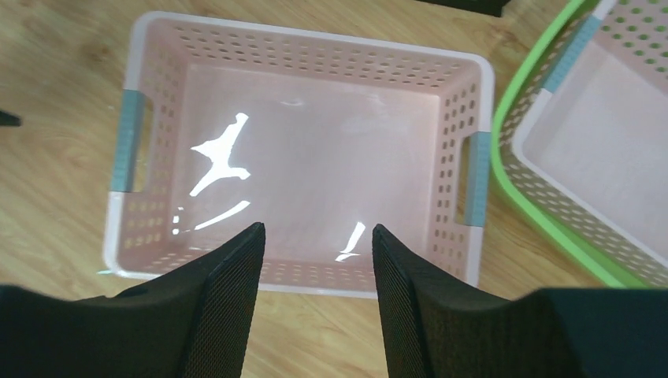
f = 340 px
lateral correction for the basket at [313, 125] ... left
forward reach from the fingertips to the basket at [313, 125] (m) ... 0.20
